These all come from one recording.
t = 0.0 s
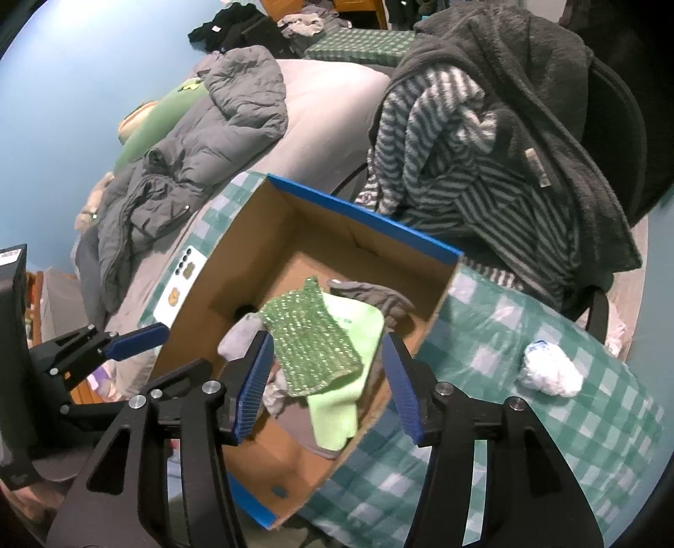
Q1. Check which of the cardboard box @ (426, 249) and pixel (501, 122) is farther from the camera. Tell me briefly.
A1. pixel (501, 122)

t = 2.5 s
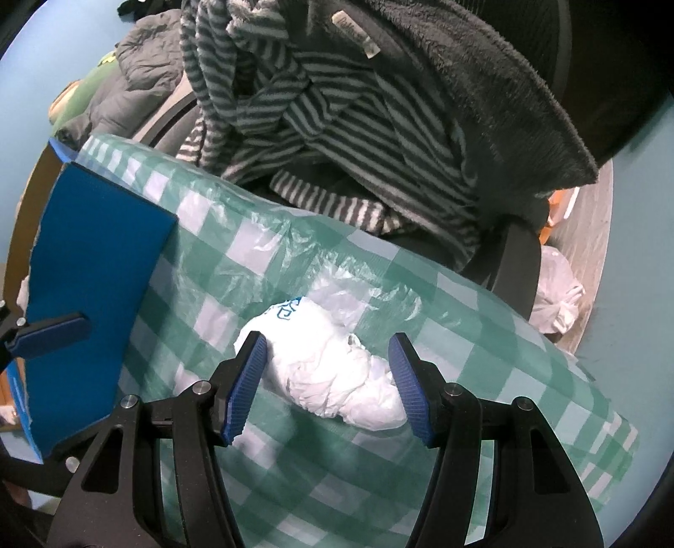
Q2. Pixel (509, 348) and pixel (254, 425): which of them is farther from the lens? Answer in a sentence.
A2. The more distant is pixel (254, 425).

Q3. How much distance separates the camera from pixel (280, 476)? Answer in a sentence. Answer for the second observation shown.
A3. Its depth is about 14.0cm.

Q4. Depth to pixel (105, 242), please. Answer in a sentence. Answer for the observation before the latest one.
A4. Its depth is about 80.2cm.

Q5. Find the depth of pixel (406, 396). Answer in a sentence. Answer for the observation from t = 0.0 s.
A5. Pixel (406, 396) sits about 8.7cm away.

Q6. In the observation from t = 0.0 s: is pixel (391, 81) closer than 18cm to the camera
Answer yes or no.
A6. No.

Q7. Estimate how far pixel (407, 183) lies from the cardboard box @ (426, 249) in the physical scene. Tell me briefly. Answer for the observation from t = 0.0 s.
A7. About 24.8cm apart.

